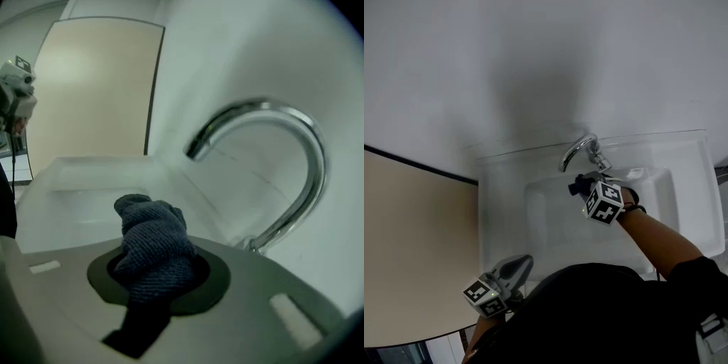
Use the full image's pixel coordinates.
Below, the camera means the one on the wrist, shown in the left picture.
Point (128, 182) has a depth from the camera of 34cm.
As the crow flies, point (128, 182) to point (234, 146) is 33cm.
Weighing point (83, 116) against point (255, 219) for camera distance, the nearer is point (255, 219).
